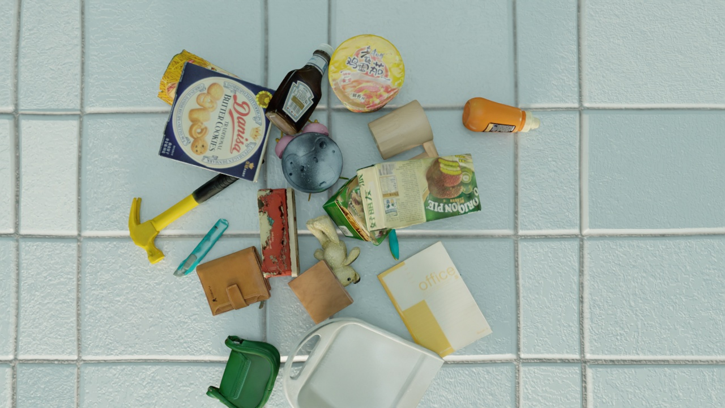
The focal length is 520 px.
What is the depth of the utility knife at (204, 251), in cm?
103.1
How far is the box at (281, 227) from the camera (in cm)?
99.2
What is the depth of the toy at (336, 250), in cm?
99.0
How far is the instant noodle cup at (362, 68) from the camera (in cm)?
98.7
